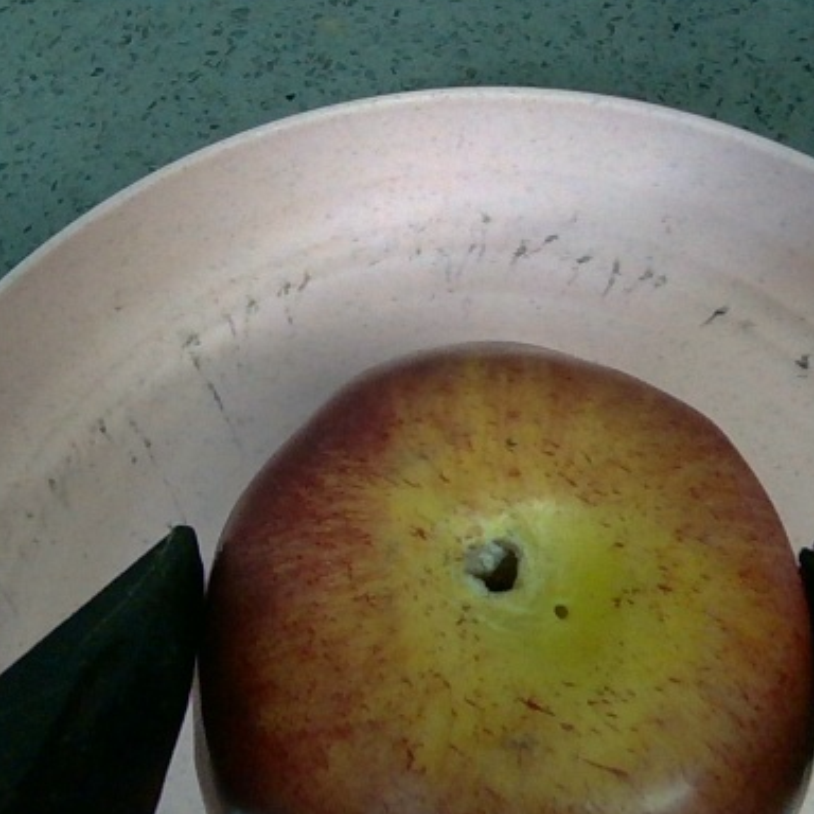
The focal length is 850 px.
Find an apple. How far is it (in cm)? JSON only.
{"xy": [509, 649], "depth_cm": 7.8}
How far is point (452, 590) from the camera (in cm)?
8.1
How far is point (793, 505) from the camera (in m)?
0.153
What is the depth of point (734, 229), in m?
0.158
